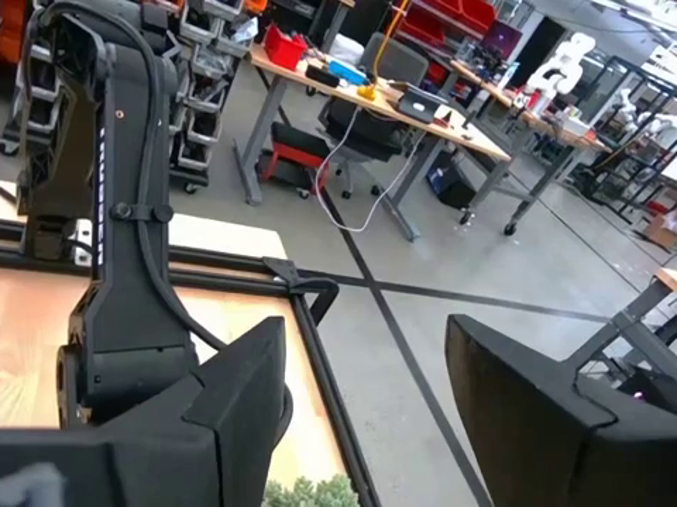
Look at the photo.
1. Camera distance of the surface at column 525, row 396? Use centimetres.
Roughly 7.2 centimetres
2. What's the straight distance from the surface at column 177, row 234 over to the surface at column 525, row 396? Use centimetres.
Roughly 75.5 centimetres
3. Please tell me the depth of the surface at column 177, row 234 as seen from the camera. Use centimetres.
Roughly 76.2 centimetres
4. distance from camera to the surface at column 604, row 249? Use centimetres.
Roughly 499.6 centimetres
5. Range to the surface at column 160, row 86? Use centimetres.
Roughly 29.4 centimetres
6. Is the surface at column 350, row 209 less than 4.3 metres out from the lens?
Yep
